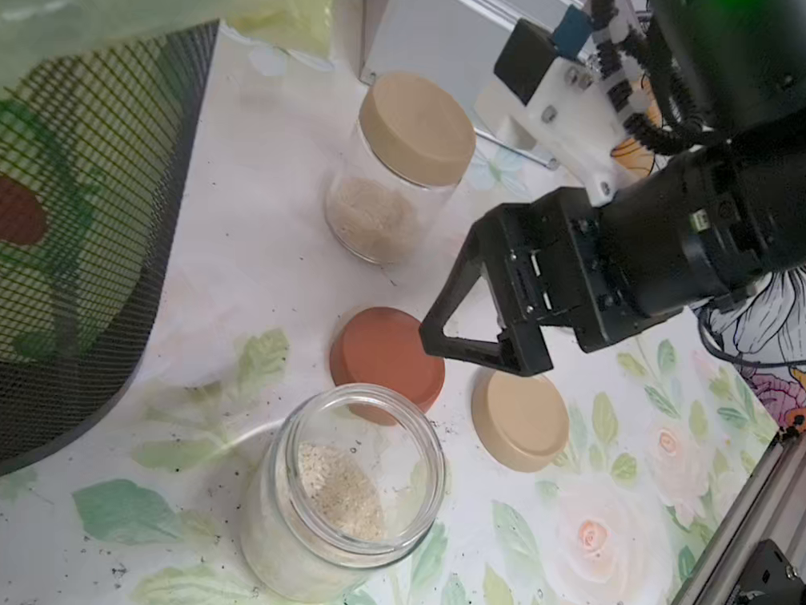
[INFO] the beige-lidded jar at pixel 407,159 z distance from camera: 365mm
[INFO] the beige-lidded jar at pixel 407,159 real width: 78mm
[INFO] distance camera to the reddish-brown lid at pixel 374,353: 373mm
